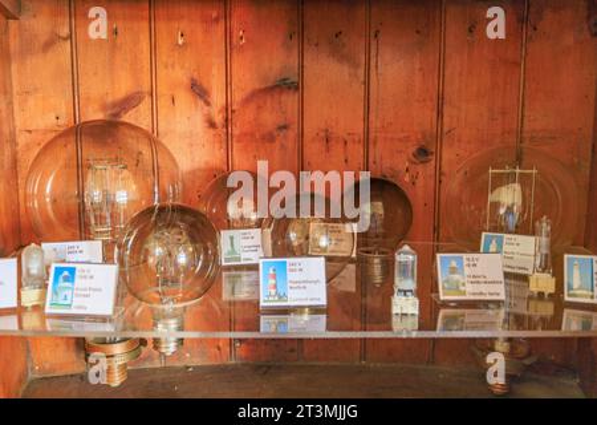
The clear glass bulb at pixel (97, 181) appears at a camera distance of 1.29m.
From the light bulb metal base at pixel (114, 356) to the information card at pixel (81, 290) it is 0.16m.
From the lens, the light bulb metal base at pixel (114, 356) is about 1.30m away.
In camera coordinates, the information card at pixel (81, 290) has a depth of 1.19m.
